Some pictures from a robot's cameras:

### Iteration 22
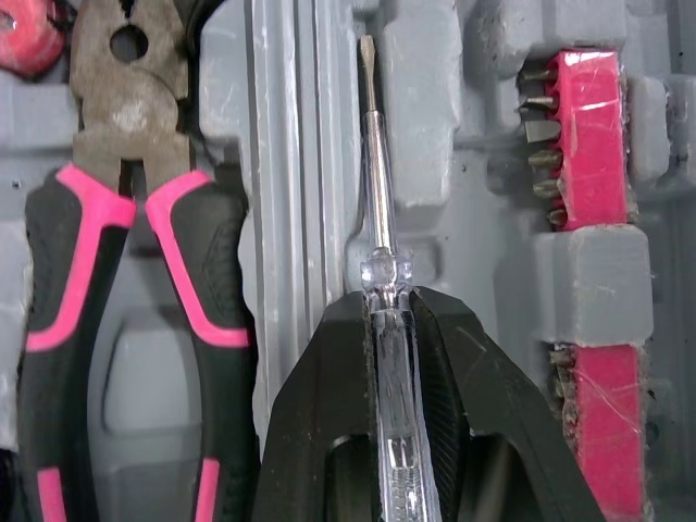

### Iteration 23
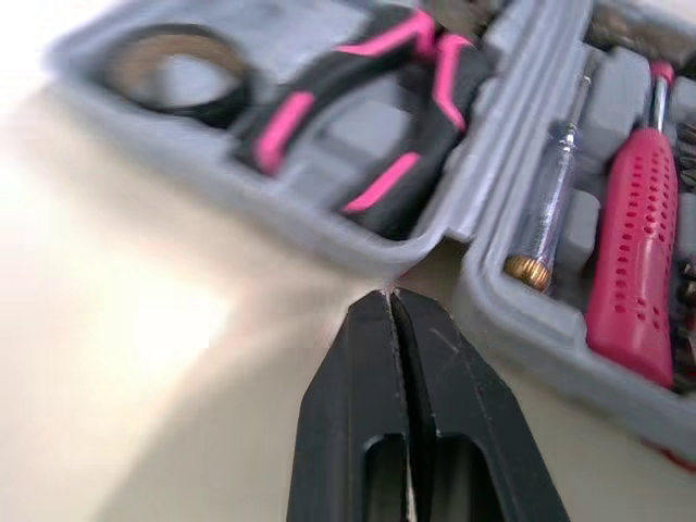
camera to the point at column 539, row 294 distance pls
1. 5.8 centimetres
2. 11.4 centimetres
2. 11.4 centimetres
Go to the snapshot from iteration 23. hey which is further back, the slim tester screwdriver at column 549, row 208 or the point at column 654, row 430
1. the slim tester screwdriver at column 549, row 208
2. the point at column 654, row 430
1. the slim tester screwdriver at column 549, row 208
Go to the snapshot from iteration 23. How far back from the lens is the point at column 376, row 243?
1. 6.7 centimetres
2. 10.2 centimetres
2. 10.2 centimetres
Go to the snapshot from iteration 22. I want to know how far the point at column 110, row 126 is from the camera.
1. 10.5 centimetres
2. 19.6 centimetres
1. 10.5 centimetres
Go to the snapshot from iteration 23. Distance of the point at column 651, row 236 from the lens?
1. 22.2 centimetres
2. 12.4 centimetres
2. 12.4 centimetres
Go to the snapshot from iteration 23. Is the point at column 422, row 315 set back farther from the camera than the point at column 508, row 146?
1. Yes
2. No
2. No
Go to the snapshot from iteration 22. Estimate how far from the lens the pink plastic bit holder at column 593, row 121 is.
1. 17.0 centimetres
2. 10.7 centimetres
2. 10.7 centimetres
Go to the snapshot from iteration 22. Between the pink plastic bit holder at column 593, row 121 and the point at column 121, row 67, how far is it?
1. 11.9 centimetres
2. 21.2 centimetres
1. 11.9 centimetres
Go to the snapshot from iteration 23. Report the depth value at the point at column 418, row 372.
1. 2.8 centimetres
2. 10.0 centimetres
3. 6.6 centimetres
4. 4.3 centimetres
3. 6.6 centimetres
